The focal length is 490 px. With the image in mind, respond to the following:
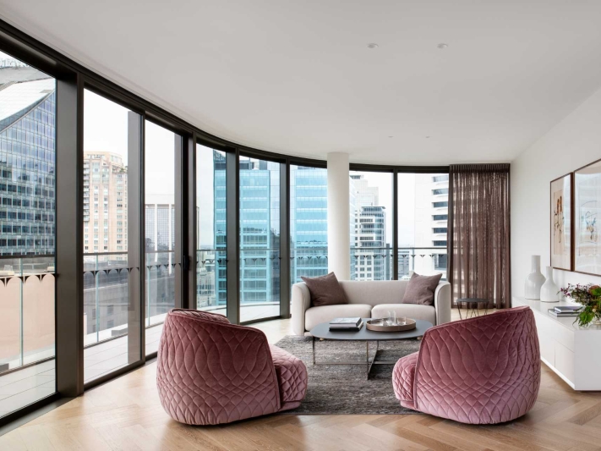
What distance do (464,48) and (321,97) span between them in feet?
5.03

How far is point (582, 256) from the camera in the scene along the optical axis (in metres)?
4.86

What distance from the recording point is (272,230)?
7.42m

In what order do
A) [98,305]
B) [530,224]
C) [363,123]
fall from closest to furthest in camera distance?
[98,305]
[363,123]
[530,224]

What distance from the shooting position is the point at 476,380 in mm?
3075

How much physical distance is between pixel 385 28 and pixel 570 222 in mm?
3311

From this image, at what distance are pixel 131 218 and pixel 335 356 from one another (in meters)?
2.46

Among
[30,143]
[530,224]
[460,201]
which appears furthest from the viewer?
[460,201]

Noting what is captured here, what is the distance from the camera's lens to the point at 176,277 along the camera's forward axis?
5613 millimetres

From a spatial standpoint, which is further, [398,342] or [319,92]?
[398,342]

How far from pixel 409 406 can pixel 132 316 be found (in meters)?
2.72

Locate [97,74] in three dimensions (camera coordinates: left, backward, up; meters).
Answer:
(1.65, -4.01, 1.23)

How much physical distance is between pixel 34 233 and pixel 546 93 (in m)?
4.51

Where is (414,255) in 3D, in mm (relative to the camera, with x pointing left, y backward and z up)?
(-2009, -8692, -521)

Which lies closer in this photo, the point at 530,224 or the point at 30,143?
the point at 30,143

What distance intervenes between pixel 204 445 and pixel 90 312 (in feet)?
5.72

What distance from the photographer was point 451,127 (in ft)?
19.3

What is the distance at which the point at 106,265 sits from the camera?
4302 mm

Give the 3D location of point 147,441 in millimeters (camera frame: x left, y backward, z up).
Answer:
(919, -2955, -1295)

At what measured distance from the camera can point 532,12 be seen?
293 cm

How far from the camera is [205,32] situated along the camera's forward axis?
127 inches

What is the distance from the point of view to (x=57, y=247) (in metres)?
3.79
